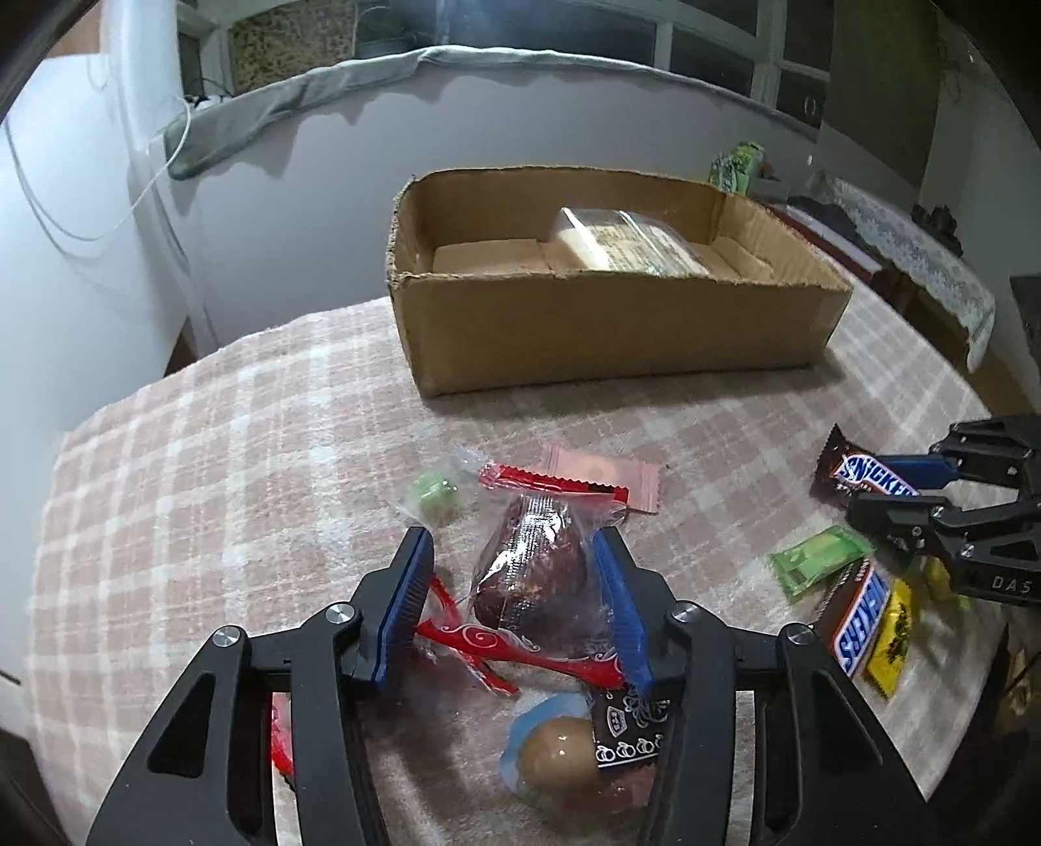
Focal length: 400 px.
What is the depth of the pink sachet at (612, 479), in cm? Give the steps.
Actual size ~ 4.9 cm
Edge pixels: (540, 465), (658, 489)
Apparent size = sqrt((658 - 540)**2 + (489 - 465)**2) = 120 px
Distance from the camera = focal length * actual size / apparent size = 400 * 4.9 / 120 = 16.3 cm
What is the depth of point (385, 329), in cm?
22.1
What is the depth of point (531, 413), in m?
0.180
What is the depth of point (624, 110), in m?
0.542
